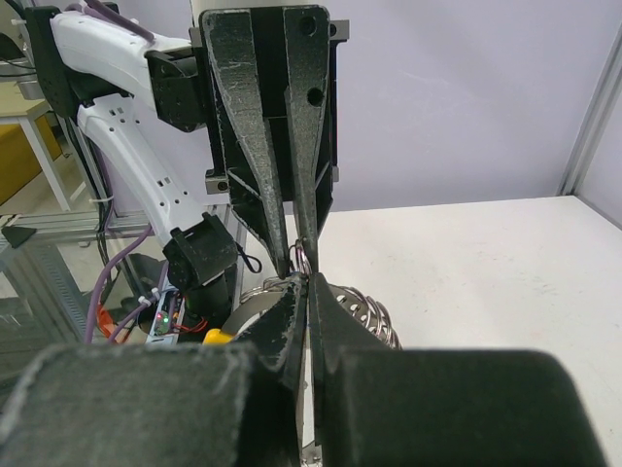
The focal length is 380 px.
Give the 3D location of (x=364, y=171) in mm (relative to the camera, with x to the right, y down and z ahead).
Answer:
(111, -137, 804)

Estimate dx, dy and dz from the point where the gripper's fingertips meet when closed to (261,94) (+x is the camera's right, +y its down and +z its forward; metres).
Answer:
(-0.023, -0.087, 0.036)

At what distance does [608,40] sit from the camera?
27.22 inches

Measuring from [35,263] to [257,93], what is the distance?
2.714 ft

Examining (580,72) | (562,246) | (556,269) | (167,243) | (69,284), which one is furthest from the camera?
(69,284)

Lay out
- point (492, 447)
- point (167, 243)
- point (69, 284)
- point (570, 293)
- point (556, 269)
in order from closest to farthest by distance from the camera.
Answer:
point (492, 447), point (167, 243), point (570, 293), point (556, 269), point (69, 284)

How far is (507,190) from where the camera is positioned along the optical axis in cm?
85.9

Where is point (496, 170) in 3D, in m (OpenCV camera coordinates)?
(0.404, -0.144, 0.828)

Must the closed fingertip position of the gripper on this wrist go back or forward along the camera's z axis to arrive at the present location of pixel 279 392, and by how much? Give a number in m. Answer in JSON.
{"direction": "back", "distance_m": 0.102}

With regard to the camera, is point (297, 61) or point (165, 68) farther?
point (165, 68)

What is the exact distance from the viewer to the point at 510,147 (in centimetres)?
79.9

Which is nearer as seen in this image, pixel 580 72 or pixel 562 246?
pixel 562 246

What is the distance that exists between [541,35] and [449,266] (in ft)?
1.492

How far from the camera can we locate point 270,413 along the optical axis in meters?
0.046

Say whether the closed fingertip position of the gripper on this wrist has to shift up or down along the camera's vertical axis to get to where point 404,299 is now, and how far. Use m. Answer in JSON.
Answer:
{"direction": "down", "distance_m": 0.077}

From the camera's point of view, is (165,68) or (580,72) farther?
(580,72)

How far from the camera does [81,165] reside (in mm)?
698

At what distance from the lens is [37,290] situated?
788mm

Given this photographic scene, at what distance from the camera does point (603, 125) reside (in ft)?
2.476

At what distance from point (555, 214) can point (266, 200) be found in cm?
76.7

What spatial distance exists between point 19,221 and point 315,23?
2.909ft

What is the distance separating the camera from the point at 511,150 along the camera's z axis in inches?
31.64

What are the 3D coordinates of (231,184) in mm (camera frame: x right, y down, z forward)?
(-42, -27, 198)

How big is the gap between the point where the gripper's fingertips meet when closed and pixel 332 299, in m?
0.037

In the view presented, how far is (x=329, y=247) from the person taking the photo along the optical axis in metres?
0.683

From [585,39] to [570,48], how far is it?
0.027 meters

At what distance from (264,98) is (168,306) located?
474 mm
